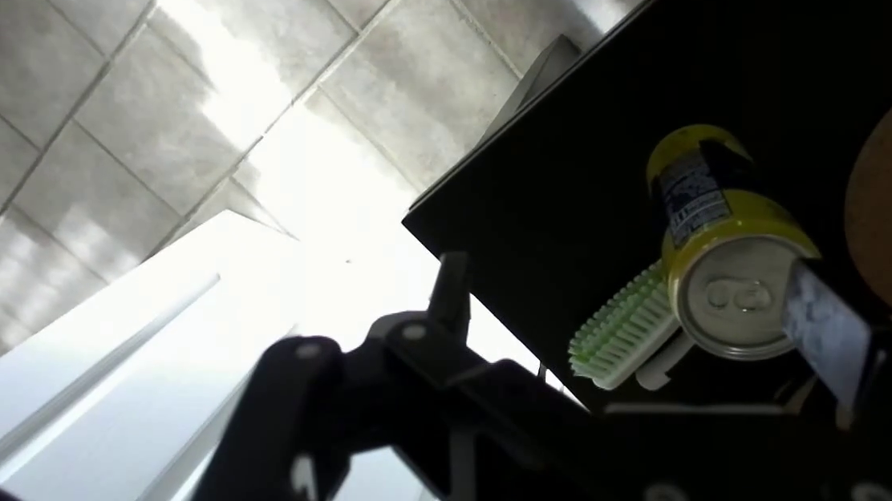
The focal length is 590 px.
Width of the can at (733, 243) please.
The real width of the can at (733, 243) is roughly 5.2 centimetres.
